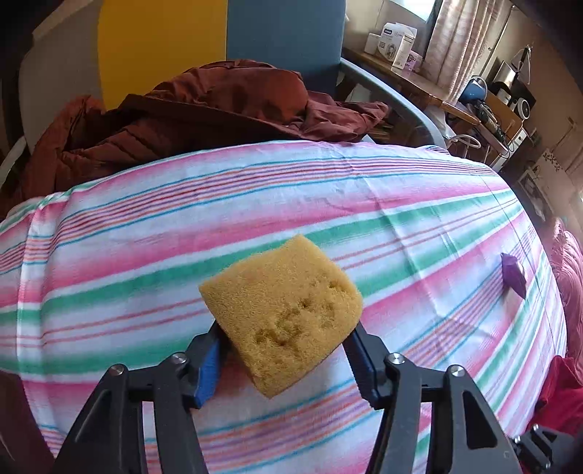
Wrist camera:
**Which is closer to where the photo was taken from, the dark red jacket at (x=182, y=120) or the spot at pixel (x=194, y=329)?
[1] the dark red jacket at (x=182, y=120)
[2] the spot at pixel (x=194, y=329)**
2

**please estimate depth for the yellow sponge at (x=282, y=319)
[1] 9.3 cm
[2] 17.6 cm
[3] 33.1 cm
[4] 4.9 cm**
1

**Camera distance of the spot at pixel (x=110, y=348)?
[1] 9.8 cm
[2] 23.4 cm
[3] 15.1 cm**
1

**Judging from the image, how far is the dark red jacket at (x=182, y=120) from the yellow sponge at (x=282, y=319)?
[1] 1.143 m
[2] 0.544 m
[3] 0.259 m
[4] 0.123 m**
3

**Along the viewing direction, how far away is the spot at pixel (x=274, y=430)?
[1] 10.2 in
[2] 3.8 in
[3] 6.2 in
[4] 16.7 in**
2

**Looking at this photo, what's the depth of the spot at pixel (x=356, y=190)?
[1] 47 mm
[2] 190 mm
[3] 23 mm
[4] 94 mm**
2

